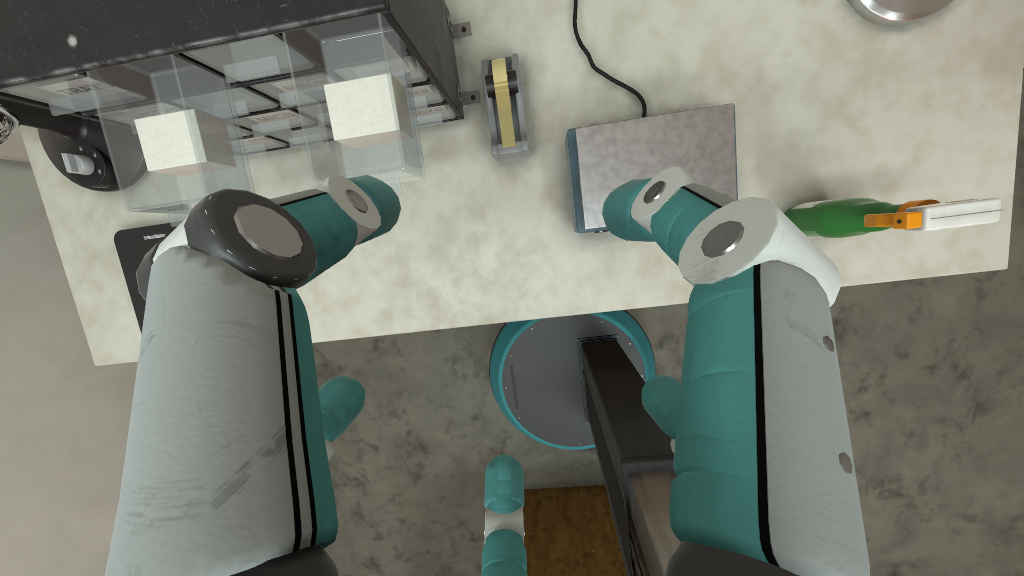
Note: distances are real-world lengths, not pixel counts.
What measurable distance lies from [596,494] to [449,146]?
60.75 inches

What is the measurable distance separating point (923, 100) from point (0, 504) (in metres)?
2.455

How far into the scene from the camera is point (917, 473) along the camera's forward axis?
4.837ft

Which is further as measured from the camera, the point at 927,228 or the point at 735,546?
the point at 927,228

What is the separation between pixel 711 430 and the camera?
44 mm

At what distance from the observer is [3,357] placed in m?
1.151

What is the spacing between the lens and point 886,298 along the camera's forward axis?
1.375 metres

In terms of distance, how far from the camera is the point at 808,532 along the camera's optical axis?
34 millimetres

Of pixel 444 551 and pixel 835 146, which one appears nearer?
pixel 835 146

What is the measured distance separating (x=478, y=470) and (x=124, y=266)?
142.3cm

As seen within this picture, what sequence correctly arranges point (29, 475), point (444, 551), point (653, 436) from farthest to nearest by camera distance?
1. point (444, 551)
2. point (29, 475)
3. point (653, 436)

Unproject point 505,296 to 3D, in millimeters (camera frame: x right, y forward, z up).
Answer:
(-11, 625, -15)

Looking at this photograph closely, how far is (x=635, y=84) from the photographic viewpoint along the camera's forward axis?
0.555m

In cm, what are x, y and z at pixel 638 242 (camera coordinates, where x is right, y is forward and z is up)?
(20.9, 59.3, 7.5)

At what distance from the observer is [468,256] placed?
24.38 inches

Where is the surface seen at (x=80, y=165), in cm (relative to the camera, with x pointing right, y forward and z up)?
(-71.5, 59.4, 20.3)

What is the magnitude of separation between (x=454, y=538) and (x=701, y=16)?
2.052m

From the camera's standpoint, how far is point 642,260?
59.7 cm

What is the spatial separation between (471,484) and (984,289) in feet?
7.126

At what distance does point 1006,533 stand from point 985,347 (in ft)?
2.719

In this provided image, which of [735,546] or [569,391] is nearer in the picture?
[735,546]

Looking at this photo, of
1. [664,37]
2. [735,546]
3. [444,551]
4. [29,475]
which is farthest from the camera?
[444,551]

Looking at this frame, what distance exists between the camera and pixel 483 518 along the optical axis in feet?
5.487
